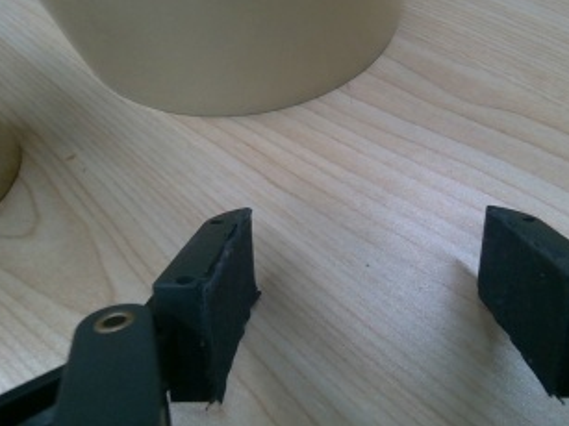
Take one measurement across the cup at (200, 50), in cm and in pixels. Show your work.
Actual size ≈ 10.6 cm
Endpoints: (76, 50), (382, 50)
Apparent size = 382 - 76 = 306 px
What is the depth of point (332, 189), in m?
0.122
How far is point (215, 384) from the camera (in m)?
0.063
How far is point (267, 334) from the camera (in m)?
0.100
